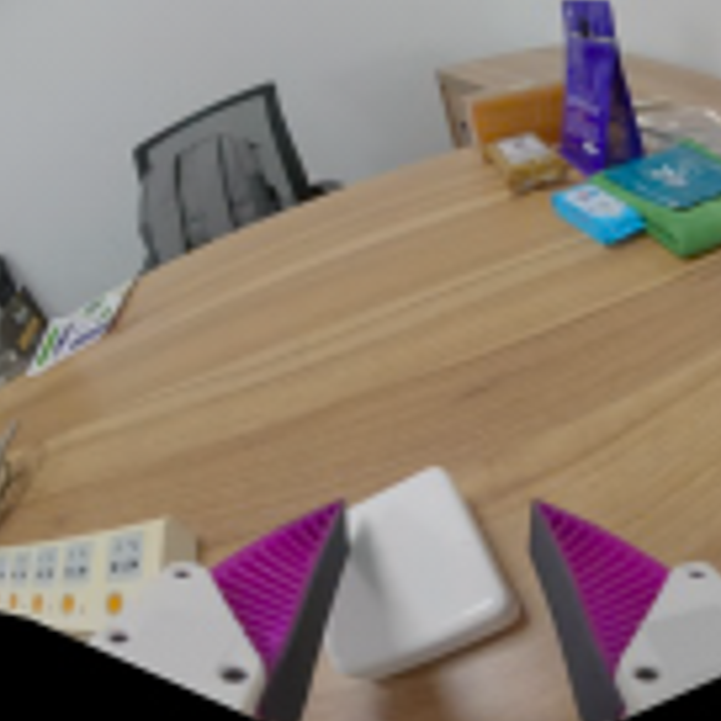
Guess how far pixel [198, 98] is from the lens. Give it in centimetres.
Approx. 137 centimeters
Judge whether pixel [66, 299] lies more than 70 centimeters away from the camera.
Yes
quick q: pixel [220, 45] under 80 centimeters from the cam?
No
Tell me the distance from the viewpoint to pixel [437, 384]. Give it in centimetres.
Approx. 29 centimeters
Say which is more distant from the camera: pixel [129, 220] or pixel [532, 283].
Pixel [129, 220]
